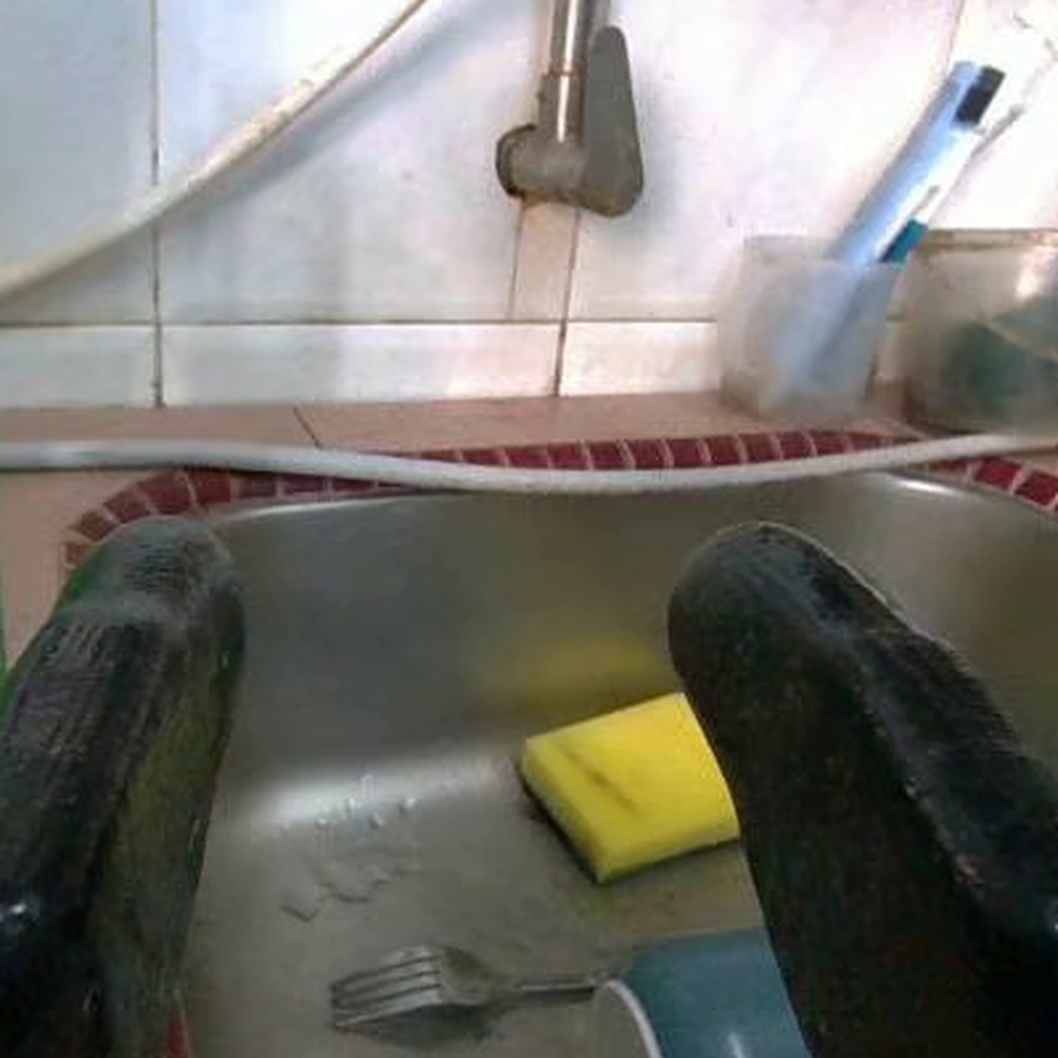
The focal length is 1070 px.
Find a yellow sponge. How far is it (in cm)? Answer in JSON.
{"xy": [628, 778], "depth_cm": 44.4}
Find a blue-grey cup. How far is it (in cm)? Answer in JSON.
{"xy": [699, 1056], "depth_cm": 28.7}
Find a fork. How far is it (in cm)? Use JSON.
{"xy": [411, 979], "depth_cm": 38.3}
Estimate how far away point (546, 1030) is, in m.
0.363
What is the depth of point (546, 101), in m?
0.422
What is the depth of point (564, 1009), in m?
0.370
